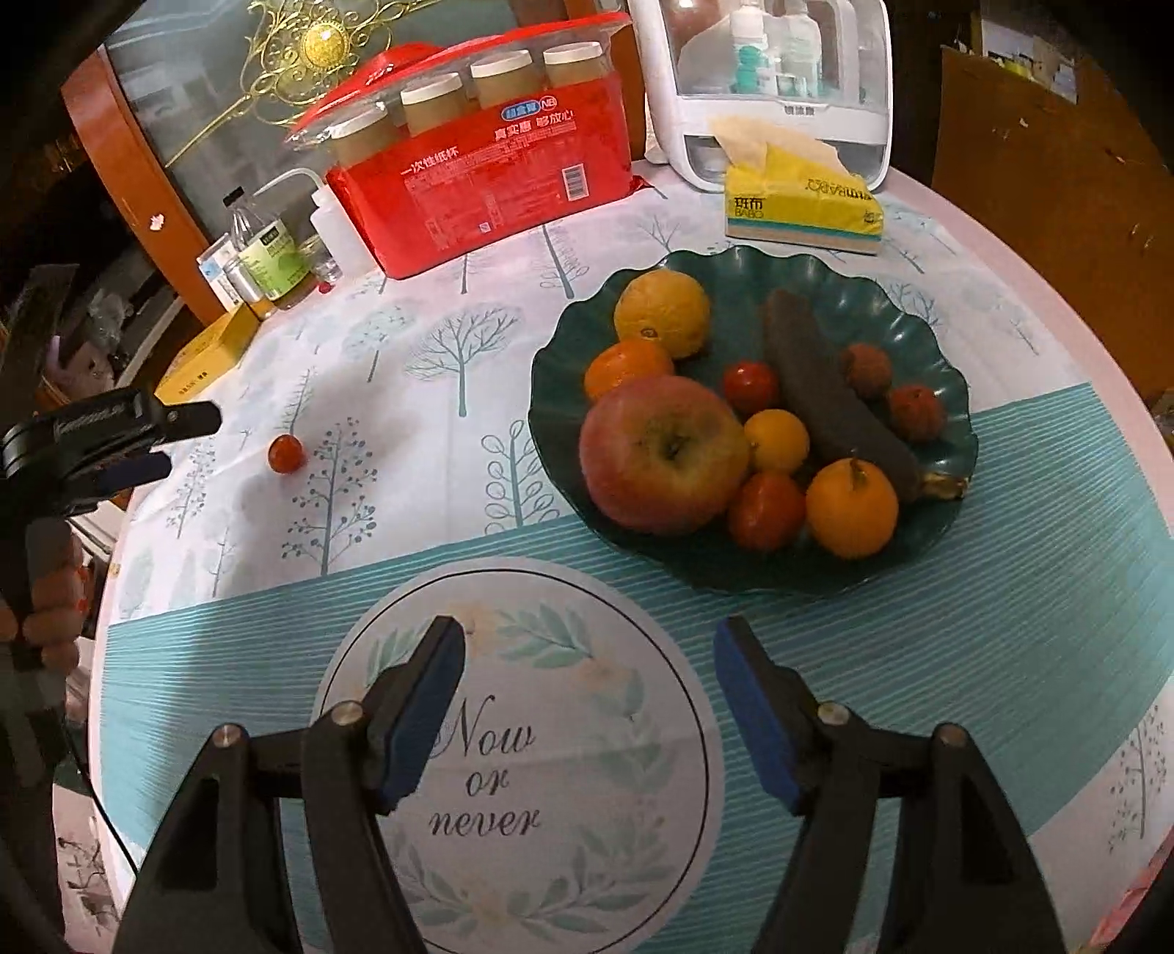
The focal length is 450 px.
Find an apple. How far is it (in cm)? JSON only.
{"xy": [661, 463], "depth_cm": 15.6}
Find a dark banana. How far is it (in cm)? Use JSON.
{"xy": [830, 397], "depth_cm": 18.2}
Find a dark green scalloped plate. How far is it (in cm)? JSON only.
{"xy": [866, 283], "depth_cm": 22.6}
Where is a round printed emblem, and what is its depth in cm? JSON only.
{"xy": [514, 742], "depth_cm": 17.0}
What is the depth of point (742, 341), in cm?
24.5
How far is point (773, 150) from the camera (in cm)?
25.6
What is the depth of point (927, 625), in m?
0.154
